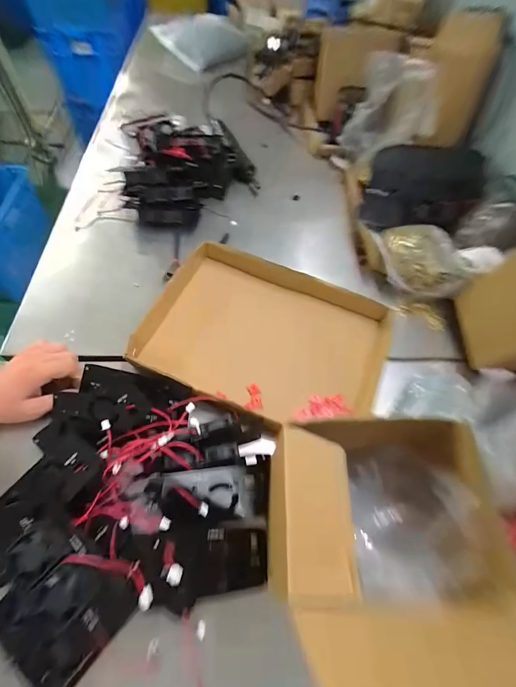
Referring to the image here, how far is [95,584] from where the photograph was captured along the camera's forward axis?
26.4 cm

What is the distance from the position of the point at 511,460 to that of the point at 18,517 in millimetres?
484

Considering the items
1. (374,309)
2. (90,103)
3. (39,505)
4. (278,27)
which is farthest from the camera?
(90,103)

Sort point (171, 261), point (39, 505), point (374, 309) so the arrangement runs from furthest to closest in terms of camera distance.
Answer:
point (171, 261) → point (374, 309) → point (39, 505)

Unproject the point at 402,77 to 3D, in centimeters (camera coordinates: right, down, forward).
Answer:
(24.0, -44.3, 56.7)

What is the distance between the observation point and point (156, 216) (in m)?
0.585

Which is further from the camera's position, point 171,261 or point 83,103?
point 83,103

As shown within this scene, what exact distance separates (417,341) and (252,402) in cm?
33.8

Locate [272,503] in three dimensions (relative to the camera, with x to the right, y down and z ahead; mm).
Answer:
(15, 172, 336)

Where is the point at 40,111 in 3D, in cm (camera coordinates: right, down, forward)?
(-138.9, -147.1, 206.9)

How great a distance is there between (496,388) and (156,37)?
1.325 metres

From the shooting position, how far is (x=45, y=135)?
2.189m

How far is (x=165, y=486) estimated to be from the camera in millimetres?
317

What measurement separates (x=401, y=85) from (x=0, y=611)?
89.4 cm

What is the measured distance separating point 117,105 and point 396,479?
1006 mm

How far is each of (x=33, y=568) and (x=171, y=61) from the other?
1363 mm

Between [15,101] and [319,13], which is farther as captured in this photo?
[15,101]

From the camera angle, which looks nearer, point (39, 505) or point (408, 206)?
point (39, 505)

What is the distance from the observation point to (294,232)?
0.641 meters

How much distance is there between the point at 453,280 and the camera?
1.596 feet

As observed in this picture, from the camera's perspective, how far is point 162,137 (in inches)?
27.30

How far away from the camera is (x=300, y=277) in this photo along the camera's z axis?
0.498m

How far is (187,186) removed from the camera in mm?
571
